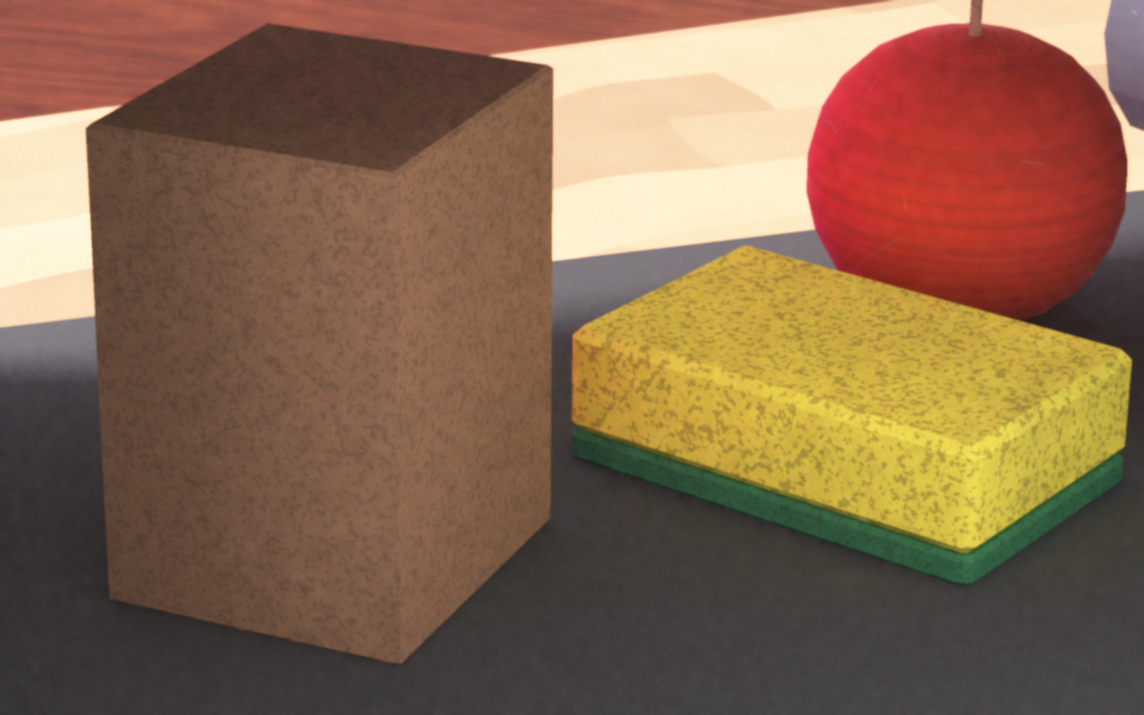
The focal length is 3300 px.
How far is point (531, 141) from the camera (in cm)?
57.3
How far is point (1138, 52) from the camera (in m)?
0.999
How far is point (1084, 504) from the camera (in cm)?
61.7
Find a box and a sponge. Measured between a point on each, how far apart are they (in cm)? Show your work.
Box: at (323, 334), depth ≈ 54.1 cm
Sponge: at (852, 410), depth ≈ 59.3 cm
Gap across the image ≈ 9.2 cm
Depth gap = 59.3 - 54.1 = 5.2 cm
Total distance = √(gap across the image² + depth gap²) = √(9.2² + 5.2²) = 10.6 cm
